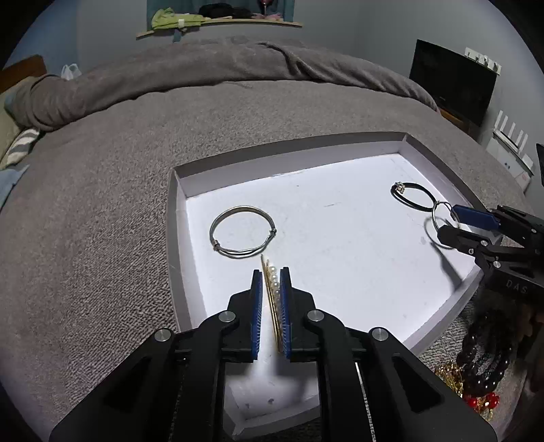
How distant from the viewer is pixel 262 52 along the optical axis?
0.477m

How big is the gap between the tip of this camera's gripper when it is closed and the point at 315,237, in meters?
0.050

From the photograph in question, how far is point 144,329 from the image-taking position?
102mm

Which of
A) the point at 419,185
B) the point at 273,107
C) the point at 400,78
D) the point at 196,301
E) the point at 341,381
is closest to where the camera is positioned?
the point at 341,381

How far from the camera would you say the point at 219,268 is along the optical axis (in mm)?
139

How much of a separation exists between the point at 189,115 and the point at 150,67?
360 millimetres

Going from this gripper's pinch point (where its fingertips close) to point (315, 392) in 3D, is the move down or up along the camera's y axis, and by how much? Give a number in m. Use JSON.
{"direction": "down", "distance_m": 0.059}

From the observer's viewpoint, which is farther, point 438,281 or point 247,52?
point 247,52

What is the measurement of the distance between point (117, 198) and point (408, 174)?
0.339m

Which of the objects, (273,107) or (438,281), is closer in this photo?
(438,281)

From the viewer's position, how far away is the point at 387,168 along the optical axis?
22.1 centimetres

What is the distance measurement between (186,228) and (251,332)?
4.23 inches

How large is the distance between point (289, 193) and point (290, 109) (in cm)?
23.6

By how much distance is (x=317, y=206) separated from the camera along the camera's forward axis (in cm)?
17.9

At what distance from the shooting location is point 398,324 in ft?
0.365

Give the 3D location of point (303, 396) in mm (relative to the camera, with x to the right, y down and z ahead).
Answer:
(17, 95, 86)

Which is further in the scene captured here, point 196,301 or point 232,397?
point 196,301

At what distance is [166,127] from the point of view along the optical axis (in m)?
0.288

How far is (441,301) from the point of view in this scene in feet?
0.388

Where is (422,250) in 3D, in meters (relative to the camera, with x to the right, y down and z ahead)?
(0.132, 0.022, 0.149)

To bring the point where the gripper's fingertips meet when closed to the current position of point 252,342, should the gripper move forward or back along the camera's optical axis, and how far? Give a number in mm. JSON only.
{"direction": "back", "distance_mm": 63}

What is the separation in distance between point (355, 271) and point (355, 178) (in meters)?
0.110

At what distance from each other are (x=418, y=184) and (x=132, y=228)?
302 mm

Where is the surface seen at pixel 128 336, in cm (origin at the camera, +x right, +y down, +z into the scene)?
(-9.2, 7.2, 9.7)

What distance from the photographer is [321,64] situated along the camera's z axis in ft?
1.670

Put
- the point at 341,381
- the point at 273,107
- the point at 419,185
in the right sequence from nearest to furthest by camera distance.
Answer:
the point at 341,381
the point at 419,185
the point at 273,107

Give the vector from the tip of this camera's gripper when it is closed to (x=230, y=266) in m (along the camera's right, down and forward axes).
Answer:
(-0.028, -0.006, 0.009)
